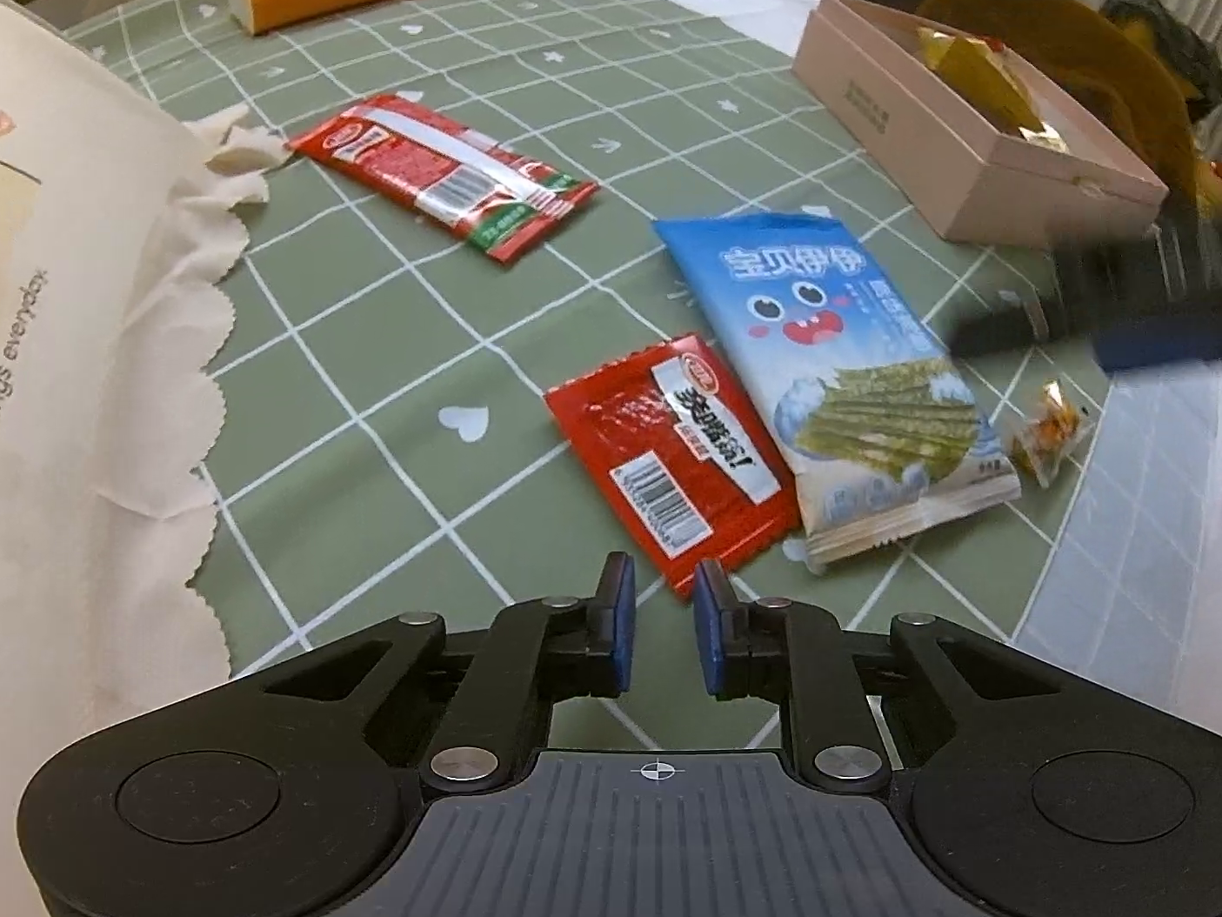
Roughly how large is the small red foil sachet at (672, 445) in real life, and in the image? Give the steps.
True size ≈ 7.4 cm
Edges: (619, 358), (744, 563)
Apparent size = √((744 - 619)² + (563 - 358)²) = 240 px
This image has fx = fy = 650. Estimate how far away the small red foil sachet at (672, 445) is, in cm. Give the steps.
Distance = focal length · true size / apparent size = 650 · 7.4 / 240 = 20.0 cm
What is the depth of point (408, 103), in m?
0.280
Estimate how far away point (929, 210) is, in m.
0.316
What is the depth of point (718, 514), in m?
0.184
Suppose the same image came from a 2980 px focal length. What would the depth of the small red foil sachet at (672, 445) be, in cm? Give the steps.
Distance = focal length · true size / apparent size = 2980 · 7.4 / 240 = 91.9 cm
